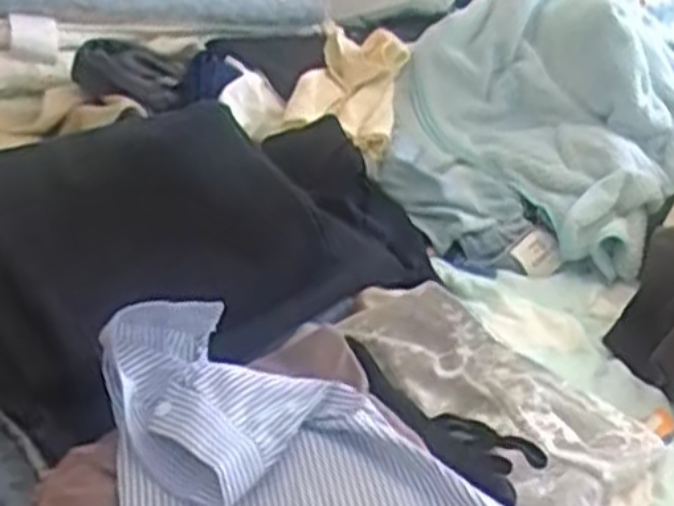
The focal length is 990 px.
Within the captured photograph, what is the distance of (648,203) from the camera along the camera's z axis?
92.6 cm

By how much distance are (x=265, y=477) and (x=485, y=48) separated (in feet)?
2.215

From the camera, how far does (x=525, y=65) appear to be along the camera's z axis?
3.472 feet

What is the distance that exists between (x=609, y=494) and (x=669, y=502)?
0.235ft

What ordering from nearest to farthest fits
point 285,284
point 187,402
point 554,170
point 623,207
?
1. point 187,402
2. point 285,284
3. point 623,207
4. point 554,170

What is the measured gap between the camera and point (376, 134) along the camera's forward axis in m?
0.967

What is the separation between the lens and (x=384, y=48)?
3.326ft

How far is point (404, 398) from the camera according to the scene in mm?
586

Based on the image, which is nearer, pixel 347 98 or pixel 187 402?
pixel 187 402

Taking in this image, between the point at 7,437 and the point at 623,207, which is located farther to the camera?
the point at 623,207

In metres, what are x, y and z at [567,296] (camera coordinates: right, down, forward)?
(0.208, 0.039, 0.884)

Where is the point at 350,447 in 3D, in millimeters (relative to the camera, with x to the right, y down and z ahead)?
(7, 101, 512)

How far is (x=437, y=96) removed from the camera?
1.050 m

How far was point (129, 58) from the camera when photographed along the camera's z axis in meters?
0.915

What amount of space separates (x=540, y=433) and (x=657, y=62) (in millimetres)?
591

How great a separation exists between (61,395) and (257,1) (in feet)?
1.978

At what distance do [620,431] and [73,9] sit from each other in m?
0.703

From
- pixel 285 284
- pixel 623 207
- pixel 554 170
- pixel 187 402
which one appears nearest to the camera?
pixel 187 402

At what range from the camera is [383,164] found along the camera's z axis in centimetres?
93.8

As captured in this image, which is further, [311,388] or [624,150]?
[624,150]

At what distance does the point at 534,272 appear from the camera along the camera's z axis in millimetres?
928

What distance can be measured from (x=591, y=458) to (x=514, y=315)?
0.260 metres

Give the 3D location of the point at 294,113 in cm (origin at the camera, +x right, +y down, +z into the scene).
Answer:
(-3.9, -12.9, 91.3)
